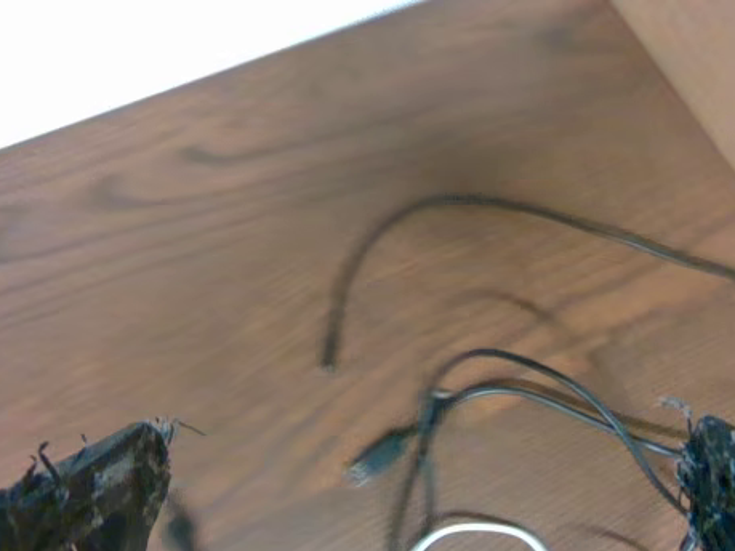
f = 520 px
How far left or right of the fingertips is the wooden side board at (127,249)?
left by 22.2 cm
Would a 70 cm advance of the TCP along its approach vector fall short of the wooden side board at (127,249)?
no
